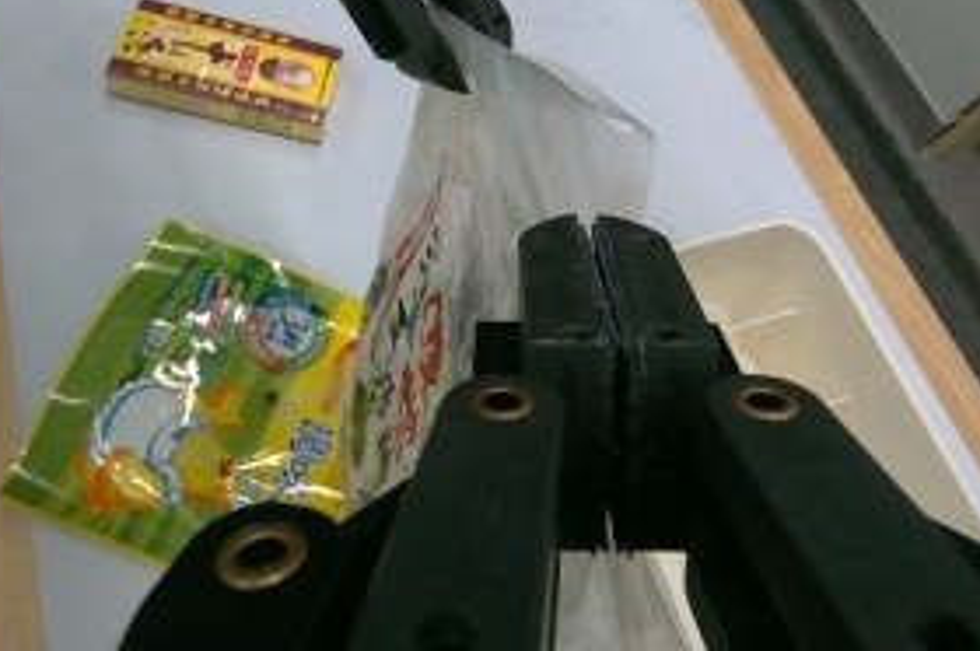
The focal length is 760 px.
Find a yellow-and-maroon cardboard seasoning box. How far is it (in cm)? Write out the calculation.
Position in the image: (218, 68)
Opposite edges: (116, 42), (330, 96)
Size in the image = √((330 − 116)² + (96 − 42)²) = 221 px
Real size ≈ 12.0 cm
Distance from the camera = focal length × real size ÷ size in the image = 760 × 12.0 ÷ 221 = 41.3 cm
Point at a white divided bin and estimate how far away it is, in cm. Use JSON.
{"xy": [775, 299], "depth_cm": 42.3}
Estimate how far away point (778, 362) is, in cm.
43.1
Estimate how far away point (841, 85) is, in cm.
157.5
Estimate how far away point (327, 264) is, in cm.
41.7
